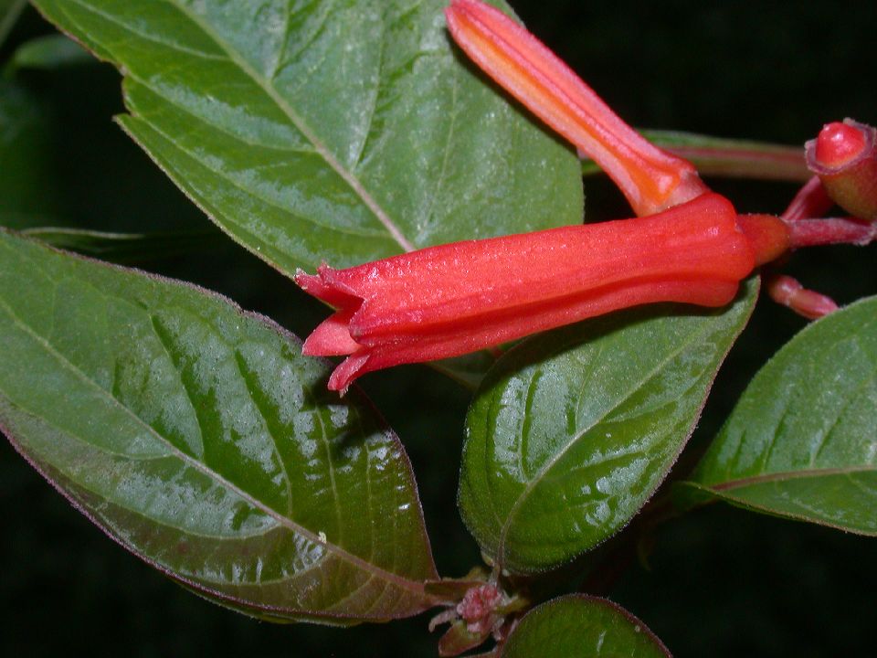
[INFO] estimated width of the red ridged flower tube at [526, 285]: 0.2 inches
[INFO] the red ridged flower tube at [526, 285] max extent: 1.1 inches
[INFO] the green leaf at [586, 428]_width: 0.5 inches
